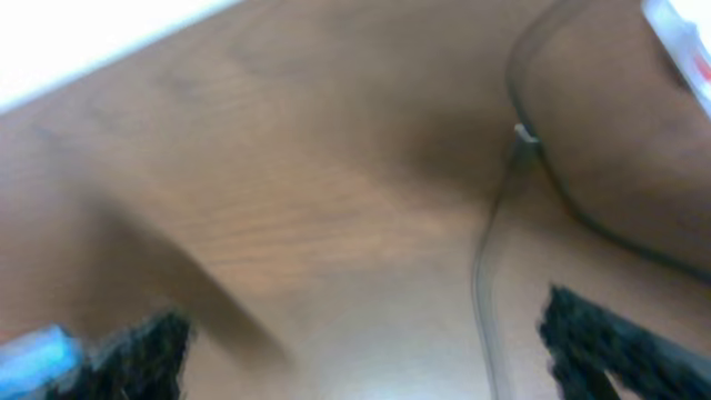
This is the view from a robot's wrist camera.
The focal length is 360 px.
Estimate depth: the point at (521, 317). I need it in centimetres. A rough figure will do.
25 cm
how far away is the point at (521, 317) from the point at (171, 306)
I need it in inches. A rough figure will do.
12 in
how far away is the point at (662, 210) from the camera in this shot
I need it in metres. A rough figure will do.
0.24 m
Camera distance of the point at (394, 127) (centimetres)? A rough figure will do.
32 cm
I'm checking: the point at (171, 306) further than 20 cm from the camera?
yep
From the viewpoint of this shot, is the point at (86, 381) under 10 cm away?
yep
